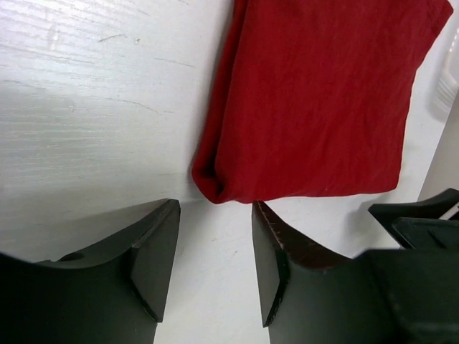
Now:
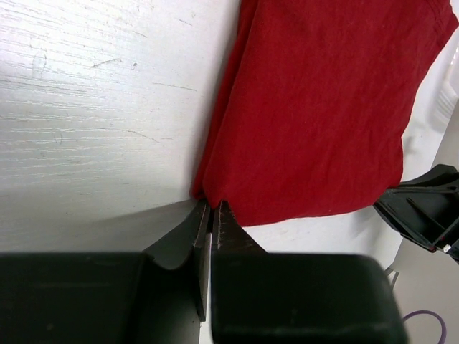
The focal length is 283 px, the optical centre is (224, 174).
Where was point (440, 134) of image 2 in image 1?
[441, 123]
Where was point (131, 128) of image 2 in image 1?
[136, 100]
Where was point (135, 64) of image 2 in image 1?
[138, 40]
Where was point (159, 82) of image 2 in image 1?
[161, 58]
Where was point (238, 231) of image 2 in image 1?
on the gripper
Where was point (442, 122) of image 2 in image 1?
[442, 111]
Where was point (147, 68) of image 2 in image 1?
[149, 44]
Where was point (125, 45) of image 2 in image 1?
[129, 22]
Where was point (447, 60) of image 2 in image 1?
[445, 47]
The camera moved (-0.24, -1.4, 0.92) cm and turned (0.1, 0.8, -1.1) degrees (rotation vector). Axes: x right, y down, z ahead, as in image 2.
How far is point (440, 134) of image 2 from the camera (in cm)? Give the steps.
Match in image 1: (441, 123)
Lens distortion: small
With the camera's turn undone = (441, 123) rotated by (-0.1, -0.8, 1.1) degrees = (436, 128)
Disparity in y = 128 - 134 = -6 px, too small to triangulate
Depth: about 54.6 cm
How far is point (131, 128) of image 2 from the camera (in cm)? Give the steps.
Match in image 1: (136, 100)
Lens distortion: small
With the camera's turn undone = (136, 100) rotated by (-0.1, -0.8, 1.1) degrees = (133, 98)
Disparity in y = 98 - 128 = -30 px
Pixels from centre = 98 - 174 = -76 px
Depth = (focal length * move down - pixels from centre * move ahead) / disparity = (283 * (-1.4) - (-76) * 0.92) / (-30) = (-396.2 - (-69.92)) / (-30) = -326.28 / (-30) = 10.9 cm
